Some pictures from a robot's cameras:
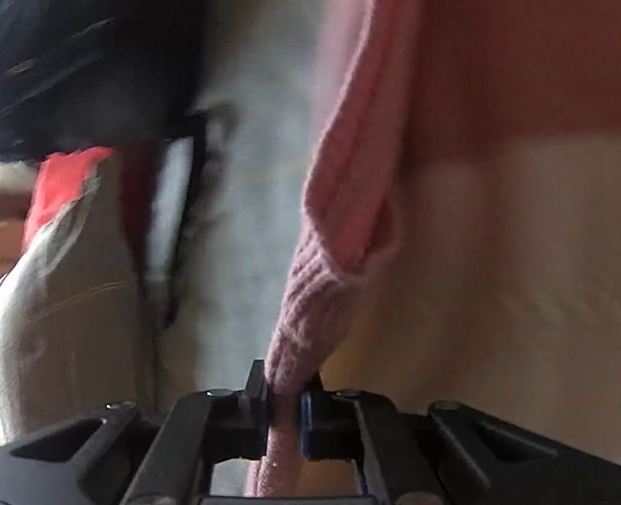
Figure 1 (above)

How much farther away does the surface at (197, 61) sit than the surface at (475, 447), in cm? 37.0 centimetres.
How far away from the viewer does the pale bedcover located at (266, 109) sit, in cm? 27.7 centimetres.
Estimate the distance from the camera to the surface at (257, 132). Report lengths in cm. 28.3 centimetres.
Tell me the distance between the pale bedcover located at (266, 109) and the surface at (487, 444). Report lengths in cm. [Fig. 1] 24.3 centimetres.
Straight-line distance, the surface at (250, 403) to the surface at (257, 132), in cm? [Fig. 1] 21.4 centimetres.
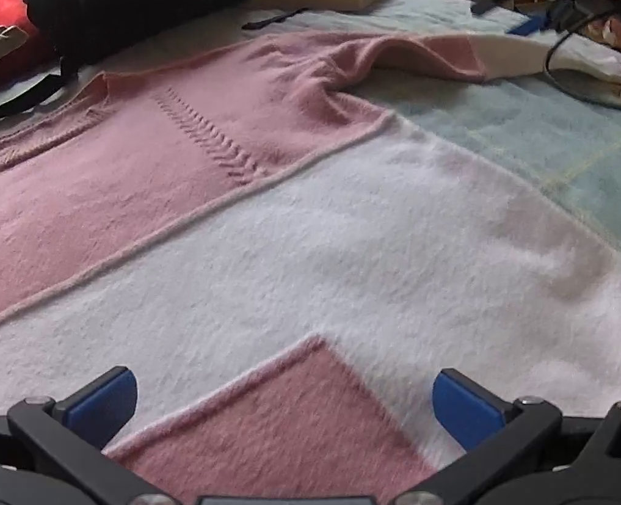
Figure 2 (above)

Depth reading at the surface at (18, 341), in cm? 17.9 centimetres.
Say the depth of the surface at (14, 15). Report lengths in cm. 57.2 centimetres.
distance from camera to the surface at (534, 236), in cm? 20.4 centimetres.
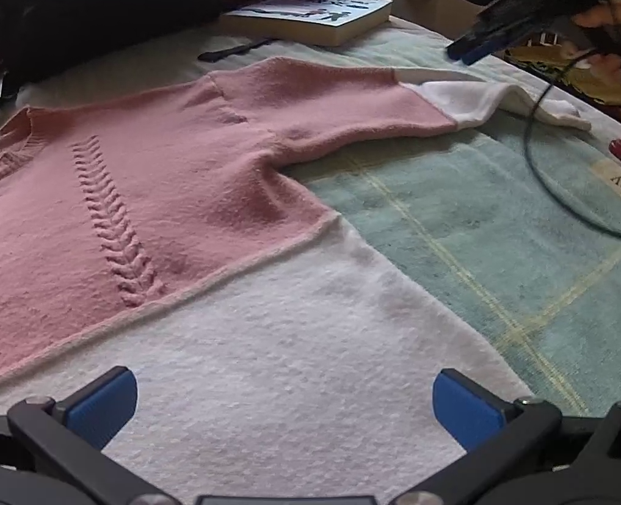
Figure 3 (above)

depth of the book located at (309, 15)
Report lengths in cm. 58.6 centimetres.
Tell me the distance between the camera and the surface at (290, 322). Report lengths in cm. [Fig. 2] 18.0 centimetres.
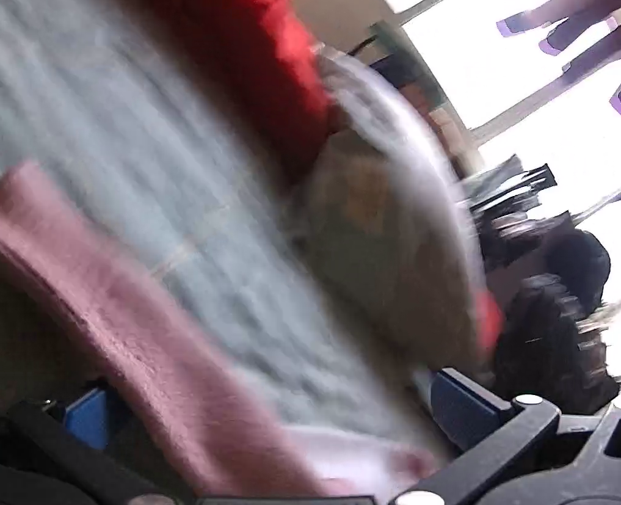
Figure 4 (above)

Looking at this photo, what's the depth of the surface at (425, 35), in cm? 219.9 centimetres.
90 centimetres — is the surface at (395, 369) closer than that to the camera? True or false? True.
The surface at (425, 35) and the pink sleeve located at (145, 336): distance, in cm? 248.0 centimetres.
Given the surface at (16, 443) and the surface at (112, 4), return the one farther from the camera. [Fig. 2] The surface at (112, 4).
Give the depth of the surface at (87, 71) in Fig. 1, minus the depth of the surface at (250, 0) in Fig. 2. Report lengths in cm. -25.9 centimetres.
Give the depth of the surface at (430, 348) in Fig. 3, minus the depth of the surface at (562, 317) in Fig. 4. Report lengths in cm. -60.1 centimetres.
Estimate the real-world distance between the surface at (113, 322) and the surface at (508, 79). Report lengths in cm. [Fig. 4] 265.9 centimetres.
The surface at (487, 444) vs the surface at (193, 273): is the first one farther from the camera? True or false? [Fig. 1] False.
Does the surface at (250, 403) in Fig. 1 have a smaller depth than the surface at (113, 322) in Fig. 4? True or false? True.
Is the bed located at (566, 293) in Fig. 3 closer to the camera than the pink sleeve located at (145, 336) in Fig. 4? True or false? False.
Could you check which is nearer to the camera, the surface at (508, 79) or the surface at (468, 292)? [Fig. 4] The surface at (468, 292).
